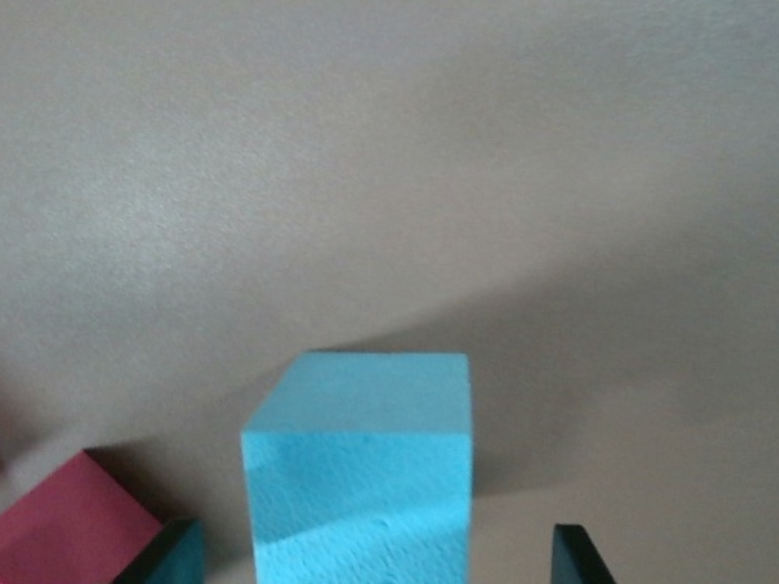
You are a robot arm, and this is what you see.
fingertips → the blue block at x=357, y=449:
3.5 cm.
